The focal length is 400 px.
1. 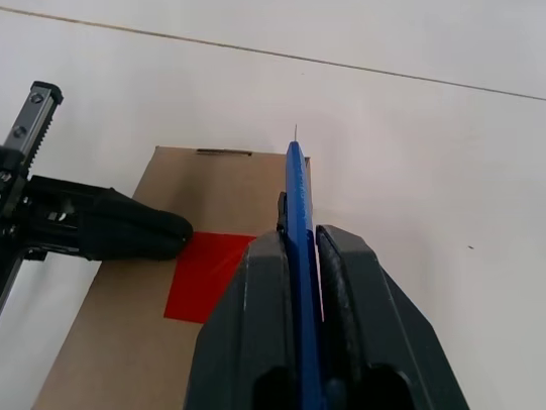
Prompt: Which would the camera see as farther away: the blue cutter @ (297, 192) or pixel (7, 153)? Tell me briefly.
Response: That would be pixel (7, 153).

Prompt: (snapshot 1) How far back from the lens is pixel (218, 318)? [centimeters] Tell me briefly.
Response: Depth: 6.6 cm.

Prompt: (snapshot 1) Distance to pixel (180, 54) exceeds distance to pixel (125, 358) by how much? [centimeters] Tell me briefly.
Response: 22.3 cm more distance.

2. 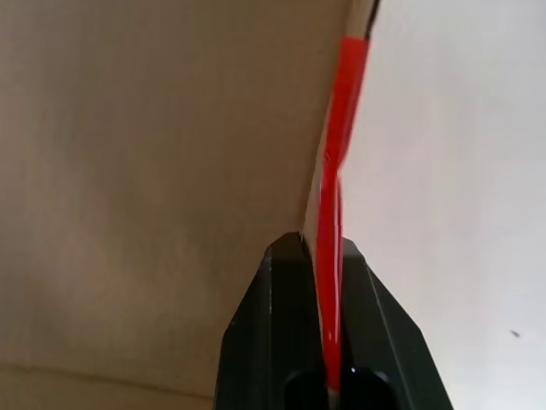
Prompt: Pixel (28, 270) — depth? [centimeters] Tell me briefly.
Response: 13.9 cm from the camera.

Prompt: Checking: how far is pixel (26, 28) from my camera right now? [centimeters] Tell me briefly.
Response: 13.1 cm from the camera.

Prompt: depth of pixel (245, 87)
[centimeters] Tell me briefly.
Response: 12.9 cm.

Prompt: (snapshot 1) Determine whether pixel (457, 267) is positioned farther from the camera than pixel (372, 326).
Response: yes

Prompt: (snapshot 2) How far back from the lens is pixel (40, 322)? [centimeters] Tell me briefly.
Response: The depth is 14.0 cm.

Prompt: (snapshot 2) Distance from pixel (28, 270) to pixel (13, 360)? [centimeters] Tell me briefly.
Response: Just about 3.3 cm.

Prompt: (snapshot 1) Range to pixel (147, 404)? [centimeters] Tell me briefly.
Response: Looks like 16.2 cm.

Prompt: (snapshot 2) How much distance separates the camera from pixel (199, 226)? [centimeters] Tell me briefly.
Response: It's 13.3 cm away.

